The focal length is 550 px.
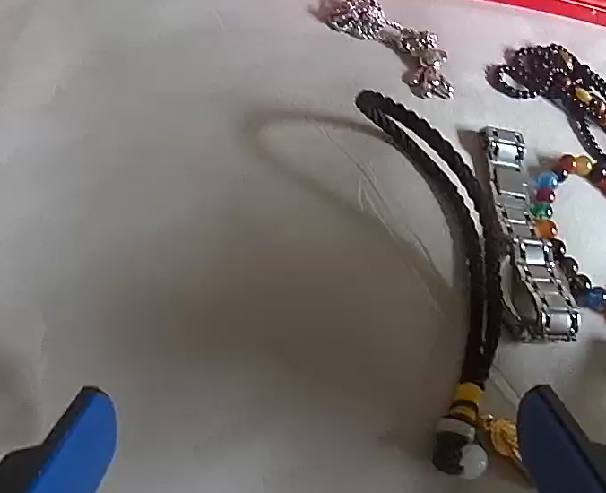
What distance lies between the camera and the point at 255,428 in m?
0.144

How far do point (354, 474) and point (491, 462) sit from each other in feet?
0.138

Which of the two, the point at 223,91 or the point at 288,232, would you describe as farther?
the point at 223,91

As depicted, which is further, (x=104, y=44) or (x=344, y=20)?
(x=344, y=20)

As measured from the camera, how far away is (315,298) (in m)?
0.166

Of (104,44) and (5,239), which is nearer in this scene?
(5,239)

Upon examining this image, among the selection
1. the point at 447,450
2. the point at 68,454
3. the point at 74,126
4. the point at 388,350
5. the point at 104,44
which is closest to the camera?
the point at 68,454

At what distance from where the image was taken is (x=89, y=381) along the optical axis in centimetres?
14.3

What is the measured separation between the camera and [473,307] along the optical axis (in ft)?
0.559

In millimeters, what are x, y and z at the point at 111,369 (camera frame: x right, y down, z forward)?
(-54, 34, 146)

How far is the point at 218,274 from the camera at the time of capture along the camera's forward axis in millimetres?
166

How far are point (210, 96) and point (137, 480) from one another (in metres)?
0.138

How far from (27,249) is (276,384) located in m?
0.089

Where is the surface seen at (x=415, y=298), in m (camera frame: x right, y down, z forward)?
(0.035, 0.016, 0.171)

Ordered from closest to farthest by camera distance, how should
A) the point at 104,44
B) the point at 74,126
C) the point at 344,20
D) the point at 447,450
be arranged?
the point at 447,450
the point at 74,126
the point at 104,44
the point at 344,20

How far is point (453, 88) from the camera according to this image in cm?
22.5

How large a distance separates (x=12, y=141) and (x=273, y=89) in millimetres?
102

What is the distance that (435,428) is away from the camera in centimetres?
15.0

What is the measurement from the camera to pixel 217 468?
13.7 centimetres

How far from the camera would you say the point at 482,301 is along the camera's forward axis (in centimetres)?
17.0

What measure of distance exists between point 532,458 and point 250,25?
0.202 m

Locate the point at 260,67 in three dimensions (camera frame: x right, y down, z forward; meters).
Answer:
(-0.017, -0.072, 0.214)
